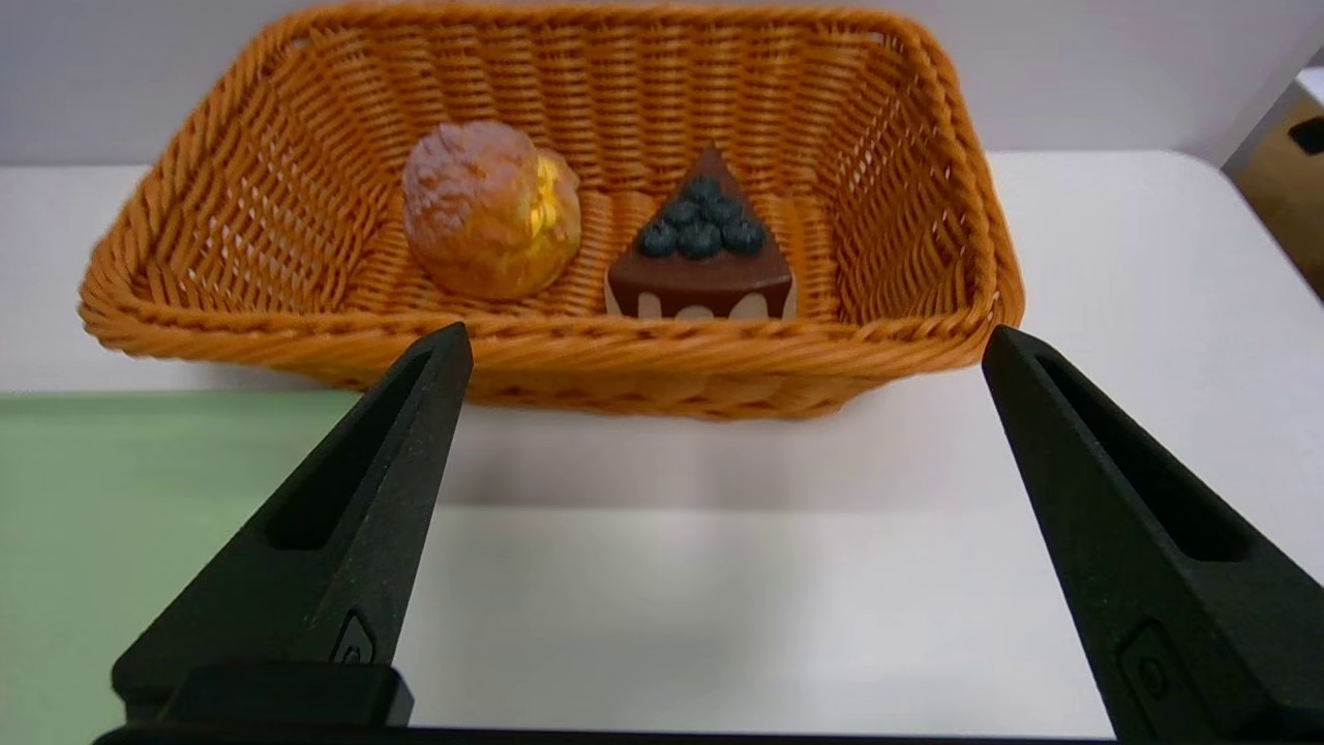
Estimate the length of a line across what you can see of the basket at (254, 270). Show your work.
Physical size ≈ 29.4 cm
Opposite edges: (124, 205), (1001, 216)
Size in the image = √((1001 - 124)² + (216 - 205)²) = 877 px
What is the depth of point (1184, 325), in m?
0.32
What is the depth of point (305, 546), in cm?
8.5
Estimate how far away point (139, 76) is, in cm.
34.5
